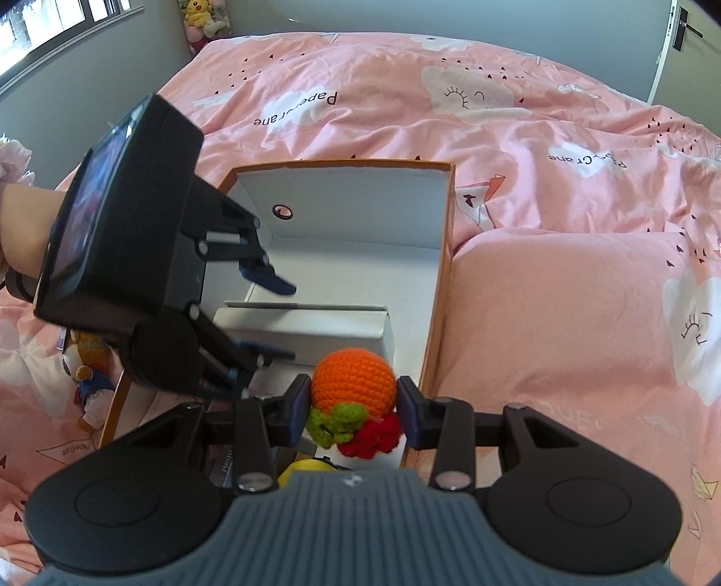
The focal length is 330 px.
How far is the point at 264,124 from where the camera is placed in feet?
1.768

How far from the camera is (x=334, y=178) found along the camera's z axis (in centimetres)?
29.5

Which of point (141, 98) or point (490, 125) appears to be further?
point (141, 98)

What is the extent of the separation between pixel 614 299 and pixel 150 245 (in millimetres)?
342

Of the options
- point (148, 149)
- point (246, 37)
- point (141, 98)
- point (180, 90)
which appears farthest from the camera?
point (141, 98)

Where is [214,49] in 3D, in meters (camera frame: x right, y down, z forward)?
(-0.445, -0.806, 0.775)

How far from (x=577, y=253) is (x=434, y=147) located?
0.271 m

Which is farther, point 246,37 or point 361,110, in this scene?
point 246,37

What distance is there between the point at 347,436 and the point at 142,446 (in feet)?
0.267

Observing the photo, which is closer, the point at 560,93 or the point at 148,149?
the point at 148,149

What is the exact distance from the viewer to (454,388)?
9.39 inches

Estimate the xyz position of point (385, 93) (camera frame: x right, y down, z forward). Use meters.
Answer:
(0.054, -0.368, 0.509)

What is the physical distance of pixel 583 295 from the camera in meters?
0.251

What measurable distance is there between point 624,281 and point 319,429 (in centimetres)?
31.2

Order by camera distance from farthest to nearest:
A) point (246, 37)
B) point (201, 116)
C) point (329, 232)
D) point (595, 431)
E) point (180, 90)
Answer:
point (246, 37)
point (180, 90)
point (201, 116)
point (329, 232)
point (595, 431)

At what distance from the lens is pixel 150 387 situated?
14.3cm

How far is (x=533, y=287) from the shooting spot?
0.863 feet

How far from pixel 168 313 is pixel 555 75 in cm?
96.7

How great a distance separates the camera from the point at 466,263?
30.2 centimetres

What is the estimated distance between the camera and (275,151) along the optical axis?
1.618ft

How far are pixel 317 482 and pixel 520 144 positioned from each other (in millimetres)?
587

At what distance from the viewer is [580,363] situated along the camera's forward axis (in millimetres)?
226

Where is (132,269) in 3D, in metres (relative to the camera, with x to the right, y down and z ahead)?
(-0.069, -0.011, 0.089)
